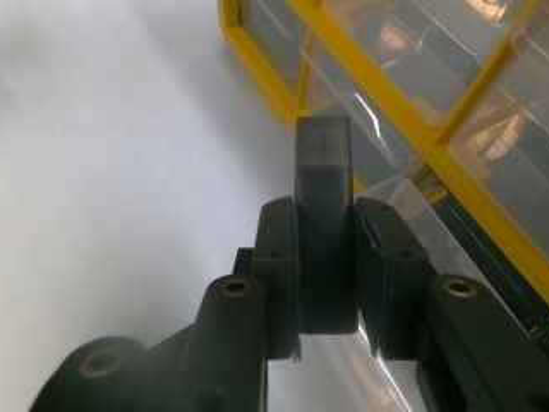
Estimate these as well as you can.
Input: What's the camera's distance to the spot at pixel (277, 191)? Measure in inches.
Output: 12 in
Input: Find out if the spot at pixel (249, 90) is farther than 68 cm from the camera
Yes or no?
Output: No
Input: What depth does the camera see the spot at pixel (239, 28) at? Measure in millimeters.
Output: 360 mm
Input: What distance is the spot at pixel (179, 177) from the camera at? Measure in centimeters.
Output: 31 cm
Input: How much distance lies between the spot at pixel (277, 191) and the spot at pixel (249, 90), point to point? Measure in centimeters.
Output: 11 cm
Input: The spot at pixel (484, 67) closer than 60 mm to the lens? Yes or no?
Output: No
